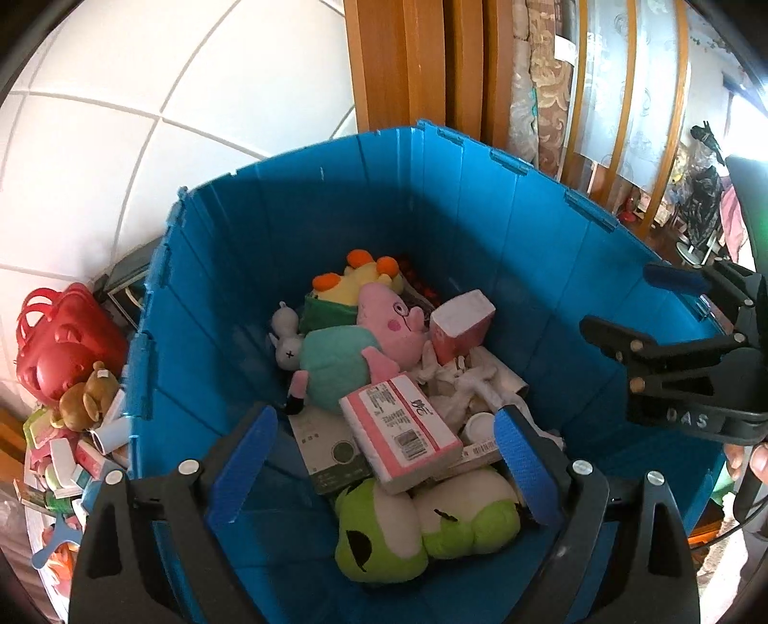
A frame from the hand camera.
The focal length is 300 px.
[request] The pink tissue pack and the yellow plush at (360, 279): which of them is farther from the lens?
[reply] The yellow plush
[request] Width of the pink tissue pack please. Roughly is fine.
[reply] About 95 mm
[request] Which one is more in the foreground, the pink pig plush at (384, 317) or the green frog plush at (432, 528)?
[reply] The green frog plush
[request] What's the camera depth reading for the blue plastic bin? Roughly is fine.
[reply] About 346 mm
